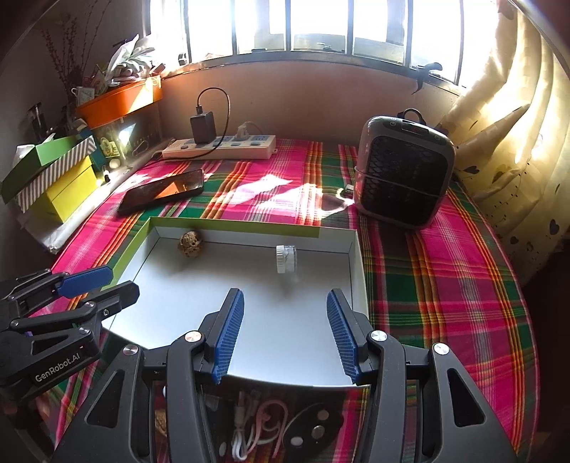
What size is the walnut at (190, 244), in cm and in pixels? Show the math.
True size ≈ 2.8 cm
Edge pixels: (190, 230), (190, 257)
Apparent size = 257 − 230 = 27 px
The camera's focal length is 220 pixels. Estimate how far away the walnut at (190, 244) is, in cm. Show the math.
Distance = focal length × true size ÷ apparent size = 220 × 2.8 ÷ 27 = 22.8 cm
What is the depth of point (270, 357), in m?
0.16
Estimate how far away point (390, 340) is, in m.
0.07
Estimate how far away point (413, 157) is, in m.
0.19
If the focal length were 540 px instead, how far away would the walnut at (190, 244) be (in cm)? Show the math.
Distance = focal length × true size ÷ apparent size = 540 × 2.8 ÷ 27 = 56.0 cm
